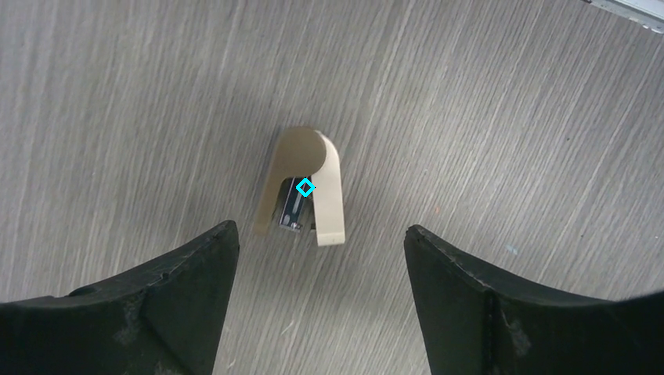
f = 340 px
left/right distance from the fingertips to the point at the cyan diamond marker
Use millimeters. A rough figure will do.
9 left
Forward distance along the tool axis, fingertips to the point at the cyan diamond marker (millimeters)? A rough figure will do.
37
